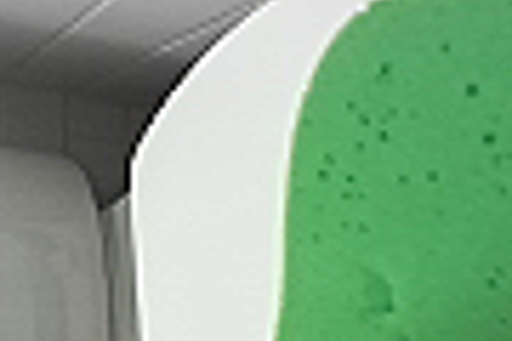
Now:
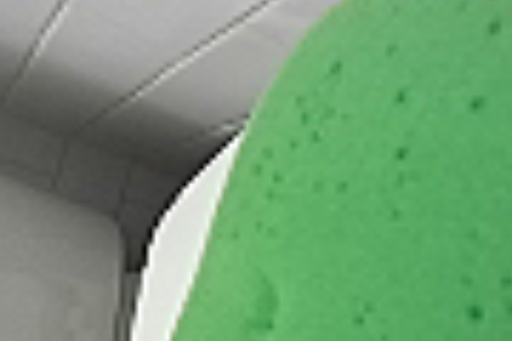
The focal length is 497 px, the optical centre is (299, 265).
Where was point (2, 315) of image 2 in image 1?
out of view
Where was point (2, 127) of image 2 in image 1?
out of view
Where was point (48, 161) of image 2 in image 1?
out of view
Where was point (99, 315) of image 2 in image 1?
[85, 257]
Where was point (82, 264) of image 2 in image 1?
[56, 211]
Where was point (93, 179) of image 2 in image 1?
[34, 121]
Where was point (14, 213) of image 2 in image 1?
out of view
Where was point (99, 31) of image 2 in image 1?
out of view
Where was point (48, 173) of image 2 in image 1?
out of view
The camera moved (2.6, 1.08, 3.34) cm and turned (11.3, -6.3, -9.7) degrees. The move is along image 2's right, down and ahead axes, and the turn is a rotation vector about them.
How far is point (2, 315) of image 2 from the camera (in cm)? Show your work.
Same point in image 1: out of view, so can't triangulate
Depth ≈ 39.0 cm
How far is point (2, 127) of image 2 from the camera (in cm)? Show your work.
Same point in image 1: out of view, so can't triangulate
Depth ≈ 52.1 cm
